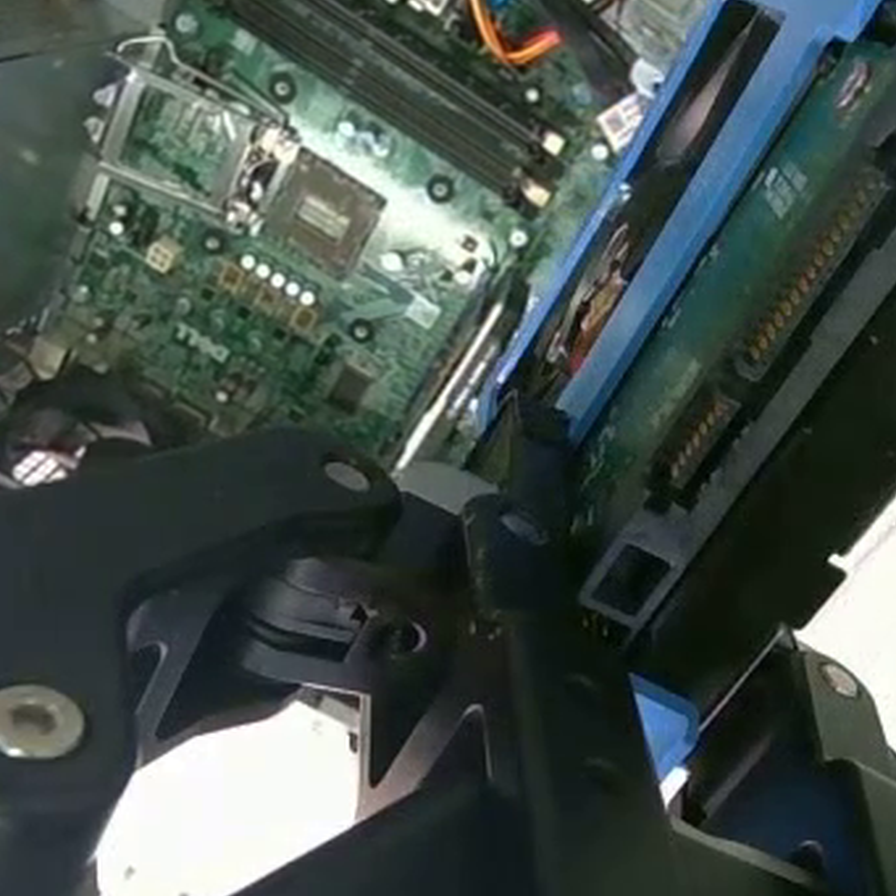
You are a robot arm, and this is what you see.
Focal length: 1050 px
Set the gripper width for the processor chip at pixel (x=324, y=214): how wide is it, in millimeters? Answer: about 41 mm
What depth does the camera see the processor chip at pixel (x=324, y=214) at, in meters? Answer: about 0.449 m
